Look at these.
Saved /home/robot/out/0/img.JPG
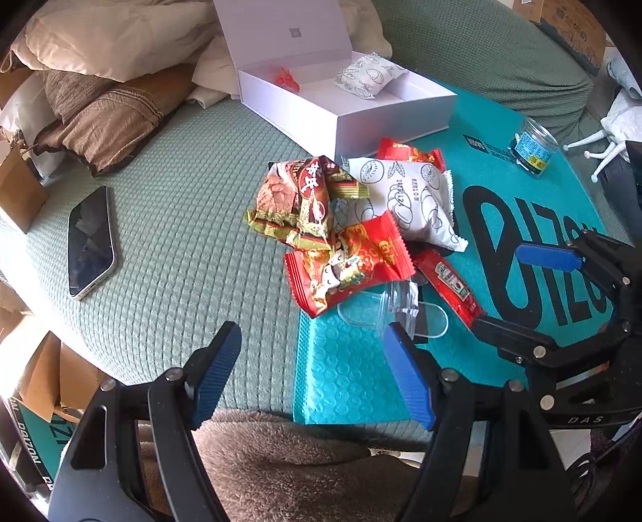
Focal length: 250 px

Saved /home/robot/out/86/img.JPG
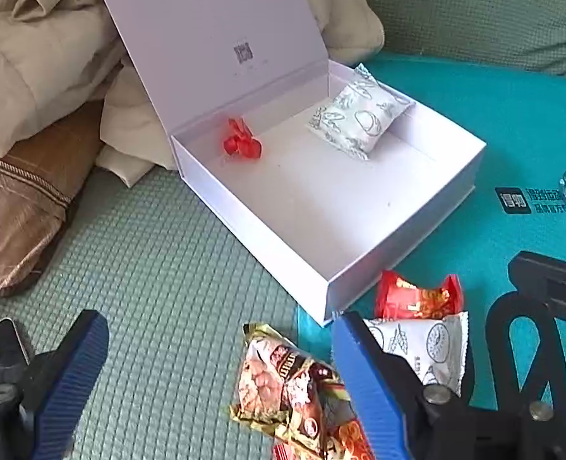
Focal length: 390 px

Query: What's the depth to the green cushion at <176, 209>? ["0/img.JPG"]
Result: about 8.0 inches
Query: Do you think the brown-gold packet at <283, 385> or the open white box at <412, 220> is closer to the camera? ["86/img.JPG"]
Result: the brown-gold packet
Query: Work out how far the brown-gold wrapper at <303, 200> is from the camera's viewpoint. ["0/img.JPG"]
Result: about 6.1 inches
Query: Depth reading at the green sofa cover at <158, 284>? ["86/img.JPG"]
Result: about 12.7 inches
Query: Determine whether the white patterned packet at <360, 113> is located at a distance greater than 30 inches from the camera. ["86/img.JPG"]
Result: nope
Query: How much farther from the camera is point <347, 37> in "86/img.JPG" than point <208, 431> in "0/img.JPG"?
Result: 14.7 inches
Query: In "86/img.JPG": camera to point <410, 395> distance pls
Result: about 3.1 inches
